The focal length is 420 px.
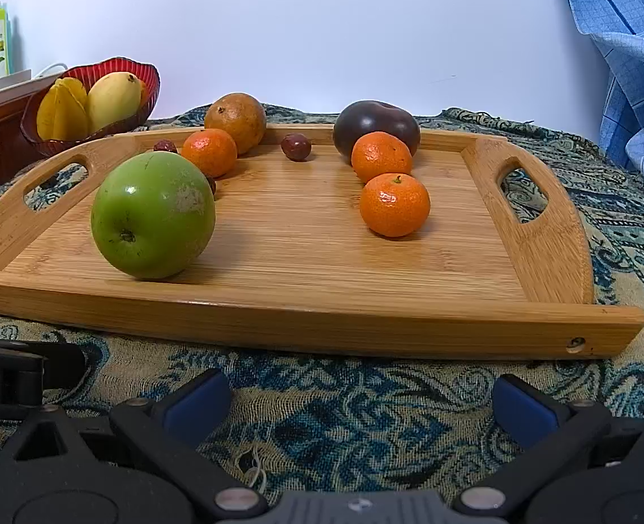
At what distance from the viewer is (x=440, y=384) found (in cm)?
15.2

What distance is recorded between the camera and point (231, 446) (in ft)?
0.44

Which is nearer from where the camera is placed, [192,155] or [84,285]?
[84,285]

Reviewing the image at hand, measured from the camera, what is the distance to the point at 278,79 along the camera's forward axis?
2.257ft

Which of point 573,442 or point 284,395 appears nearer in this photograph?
point 573,442

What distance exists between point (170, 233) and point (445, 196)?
17.9 centimetres

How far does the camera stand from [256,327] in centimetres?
15.9

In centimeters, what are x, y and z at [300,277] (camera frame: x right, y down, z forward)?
(-1.0, 0.7, 19.7)

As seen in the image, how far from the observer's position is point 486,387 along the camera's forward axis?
5.84 inches

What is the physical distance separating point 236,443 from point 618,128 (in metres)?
0.76

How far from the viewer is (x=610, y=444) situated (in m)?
0.07

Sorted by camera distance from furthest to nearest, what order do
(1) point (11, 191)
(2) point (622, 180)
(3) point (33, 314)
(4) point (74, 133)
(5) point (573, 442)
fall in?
(4) point (74, 133)
(2) point (622, 180)
(1) point (11, 191)
(3) point (33, 314)
(5) point (573, 442)

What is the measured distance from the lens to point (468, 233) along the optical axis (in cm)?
22.7

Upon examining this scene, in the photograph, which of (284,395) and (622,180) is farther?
(622,180)

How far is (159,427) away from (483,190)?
25.7 centimetres

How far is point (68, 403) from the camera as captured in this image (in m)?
0.15

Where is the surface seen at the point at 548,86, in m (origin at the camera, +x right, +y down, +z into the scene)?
(0.399, -0.322, 0.634)

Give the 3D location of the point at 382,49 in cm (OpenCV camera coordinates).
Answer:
(9.5, -36.1, 64.5)

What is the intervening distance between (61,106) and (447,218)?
477 mm

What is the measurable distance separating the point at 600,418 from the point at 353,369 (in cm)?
10.3

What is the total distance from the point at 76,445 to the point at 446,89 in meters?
0.73

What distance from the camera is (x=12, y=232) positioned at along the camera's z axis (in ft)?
0.75

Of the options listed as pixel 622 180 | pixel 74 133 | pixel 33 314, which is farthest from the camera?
pixel 74 133
